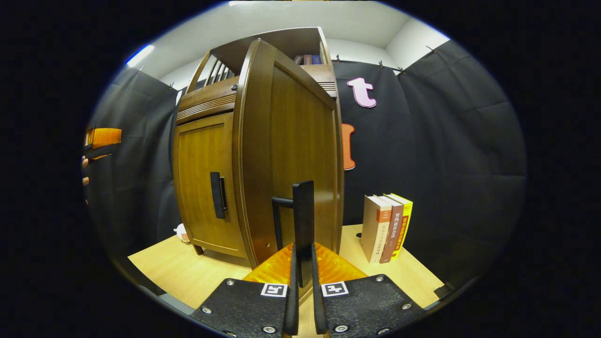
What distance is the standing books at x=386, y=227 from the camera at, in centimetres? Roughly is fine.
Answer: 41 centimetres.
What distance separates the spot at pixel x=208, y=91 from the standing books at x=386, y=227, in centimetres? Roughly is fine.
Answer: I get 80 centimetres.
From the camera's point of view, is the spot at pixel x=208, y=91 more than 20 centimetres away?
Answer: yes
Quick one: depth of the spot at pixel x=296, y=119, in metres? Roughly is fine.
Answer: Maybe 0.21 metres.
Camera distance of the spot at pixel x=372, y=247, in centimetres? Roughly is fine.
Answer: Roughly 45 centimetres from the viewpoint.
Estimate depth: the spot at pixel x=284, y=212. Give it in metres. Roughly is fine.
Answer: Around 0.17 metres.
